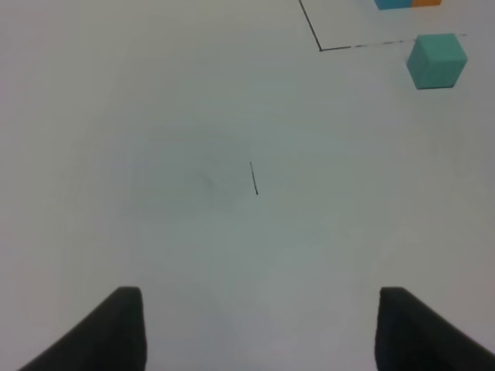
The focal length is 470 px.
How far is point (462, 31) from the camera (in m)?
0.515
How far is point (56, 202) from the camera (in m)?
0.386
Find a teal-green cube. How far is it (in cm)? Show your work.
Position in the image: (437, 61)
Edges: (407, 61), (466, 61)
Apparent size = 466 - 407 = 59 px
Physical size: about 5.6 cm
Distance = focal length * physical size / apparent size = 470 * 5.6 / 59 = 44.6 cm
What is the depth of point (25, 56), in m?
0.478
